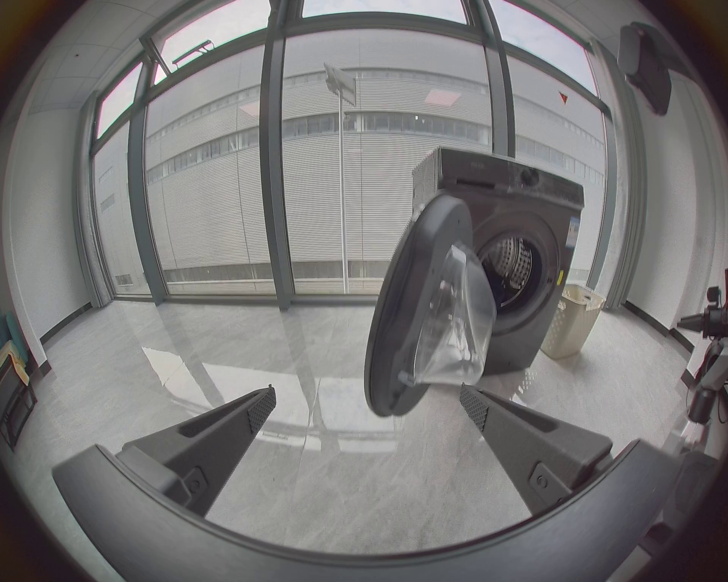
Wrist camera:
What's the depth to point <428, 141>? It's 1.012 metres away.
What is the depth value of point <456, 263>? About 0.290 metres.
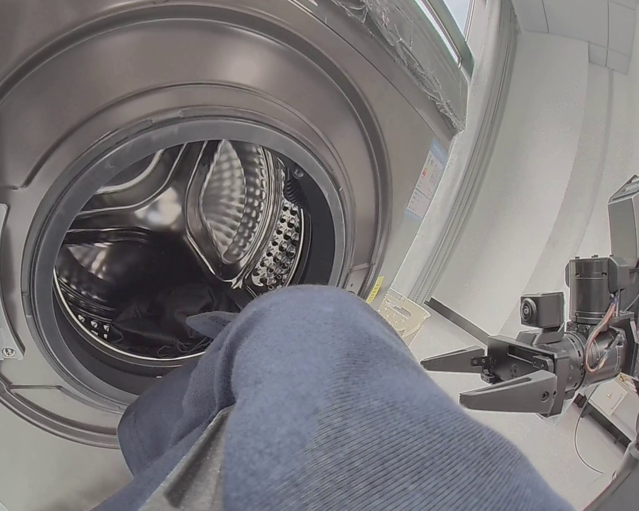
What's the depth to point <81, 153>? It's 0.110 metres away.
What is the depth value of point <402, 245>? About 0.396 metres.
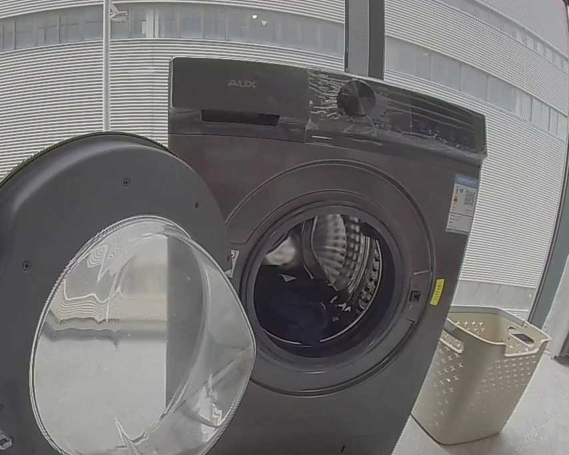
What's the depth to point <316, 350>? It's 0.710 metres away.
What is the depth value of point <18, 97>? About 1.031 metres.
